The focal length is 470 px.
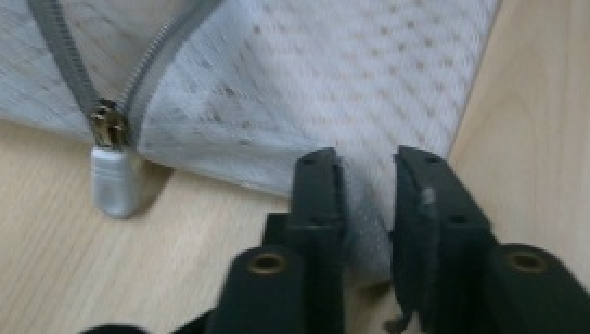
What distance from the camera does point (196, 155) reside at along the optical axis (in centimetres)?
9.8

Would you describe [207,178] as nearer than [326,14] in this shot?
Yes

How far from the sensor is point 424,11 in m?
0.126

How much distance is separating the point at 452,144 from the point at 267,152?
0.048 metres

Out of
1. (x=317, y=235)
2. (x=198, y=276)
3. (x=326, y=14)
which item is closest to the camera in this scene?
(x=317, y=235)

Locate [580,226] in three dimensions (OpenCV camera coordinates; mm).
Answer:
(68, 14, 106)

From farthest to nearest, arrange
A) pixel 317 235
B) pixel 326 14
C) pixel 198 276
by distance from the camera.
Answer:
pixel 326 14, pixel 198 276, pixel 317 235

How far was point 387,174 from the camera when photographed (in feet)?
0.322

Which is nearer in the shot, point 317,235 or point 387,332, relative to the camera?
point 317,235

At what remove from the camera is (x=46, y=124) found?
0.333ft

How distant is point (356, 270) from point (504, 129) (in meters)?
0.055

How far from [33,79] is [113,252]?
0.141 ft

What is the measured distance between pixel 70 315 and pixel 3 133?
0.145 ft

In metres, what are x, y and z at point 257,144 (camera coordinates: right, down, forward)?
(-0.008, -0.005, 0.098)

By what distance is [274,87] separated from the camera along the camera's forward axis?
106mm

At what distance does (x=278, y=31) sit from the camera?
5.11 inches

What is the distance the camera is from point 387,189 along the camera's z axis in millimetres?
97

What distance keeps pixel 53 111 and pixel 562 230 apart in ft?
0.382

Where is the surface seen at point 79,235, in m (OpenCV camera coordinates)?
(-0.052, 0.016, 0.118)

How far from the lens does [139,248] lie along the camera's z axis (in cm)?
11.5

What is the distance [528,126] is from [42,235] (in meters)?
0.122

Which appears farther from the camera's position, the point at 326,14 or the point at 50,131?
the point at 326,14

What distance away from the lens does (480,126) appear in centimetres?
11.4
